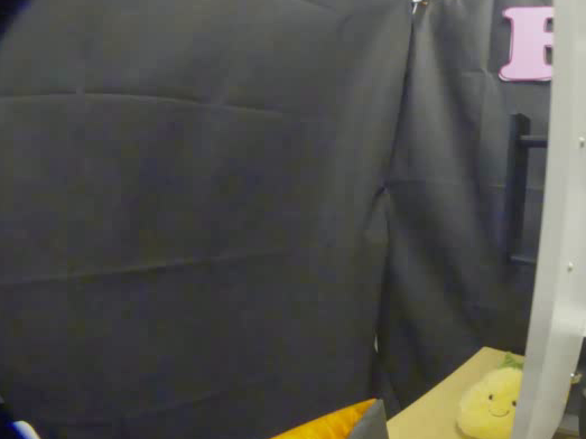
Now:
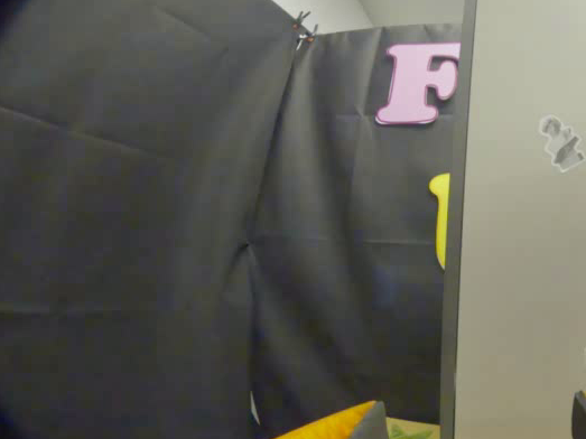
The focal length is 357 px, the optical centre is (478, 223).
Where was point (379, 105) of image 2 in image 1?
[501, 63]
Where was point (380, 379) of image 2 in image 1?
[495, 311]
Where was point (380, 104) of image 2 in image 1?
[502, 62]
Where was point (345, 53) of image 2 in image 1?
[462, 15]
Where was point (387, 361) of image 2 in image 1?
[504, 295]
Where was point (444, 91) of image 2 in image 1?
[556, 52]
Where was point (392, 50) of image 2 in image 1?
[508, 13]
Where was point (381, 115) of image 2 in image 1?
[504, 73]
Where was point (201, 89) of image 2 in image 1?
[328, 55]
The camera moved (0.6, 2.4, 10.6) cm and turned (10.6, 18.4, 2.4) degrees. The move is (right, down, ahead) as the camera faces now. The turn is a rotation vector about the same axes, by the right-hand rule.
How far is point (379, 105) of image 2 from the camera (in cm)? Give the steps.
Match in image 1: (501, 63)
Lens distortion: too large to triangulate
Depth by eye ~ 100.6 cm
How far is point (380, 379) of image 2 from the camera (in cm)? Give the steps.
Match in image 1: (495, 311)
Lens distortion: too large to triangulate
Depth by eye ~ 86.4 cm
